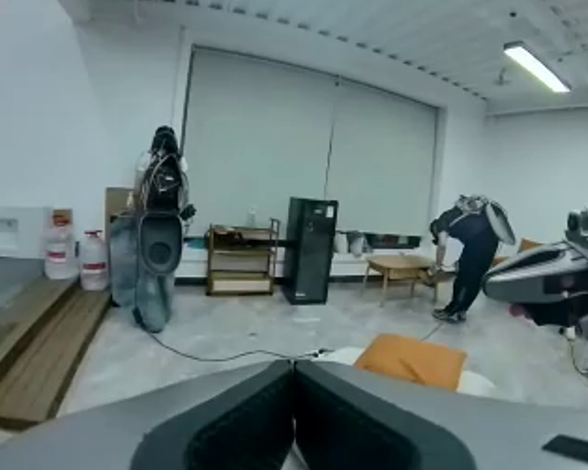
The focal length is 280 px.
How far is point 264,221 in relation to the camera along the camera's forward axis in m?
3.209

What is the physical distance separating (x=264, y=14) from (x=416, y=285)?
3.827m

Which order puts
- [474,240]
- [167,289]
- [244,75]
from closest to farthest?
[167,289] < [474,240] < [244,75]

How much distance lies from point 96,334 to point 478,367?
281.6 centimetres

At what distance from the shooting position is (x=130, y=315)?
2.093 m

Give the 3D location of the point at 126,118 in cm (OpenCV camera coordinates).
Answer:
(-163.8, -112.4, 239.8)

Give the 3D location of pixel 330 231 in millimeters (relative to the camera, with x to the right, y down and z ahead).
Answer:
(353, -35, 2712)

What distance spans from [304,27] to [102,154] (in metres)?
2.509

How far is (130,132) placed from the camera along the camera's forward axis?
2435 millimetres

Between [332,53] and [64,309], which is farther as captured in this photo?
[332,53]

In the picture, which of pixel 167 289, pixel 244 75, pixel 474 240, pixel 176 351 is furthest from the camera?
pixel 244 75

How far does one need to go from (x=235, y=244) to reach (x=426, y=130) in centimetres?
319.5

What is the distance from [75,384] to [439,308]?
3337mm

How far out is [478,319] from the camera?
2692 millimetres

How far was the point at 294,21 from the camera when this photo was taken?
2.586 m

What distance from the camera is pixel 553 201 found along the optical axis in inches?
122.80

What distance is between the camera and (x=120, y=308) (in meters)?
2.169

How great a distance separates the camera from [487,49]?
239.4cm

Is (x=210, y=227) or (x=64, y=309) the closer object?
(x=64, y=309)

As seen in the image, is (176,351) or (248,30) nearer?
(176,351)

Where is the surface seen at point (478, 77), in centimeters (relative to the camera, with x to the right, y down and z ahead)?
(253.6, -214.8, 315.2)

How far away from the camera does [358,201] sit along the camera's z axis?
3606 mm

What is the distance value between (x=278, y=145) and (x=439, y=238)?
203.5cm
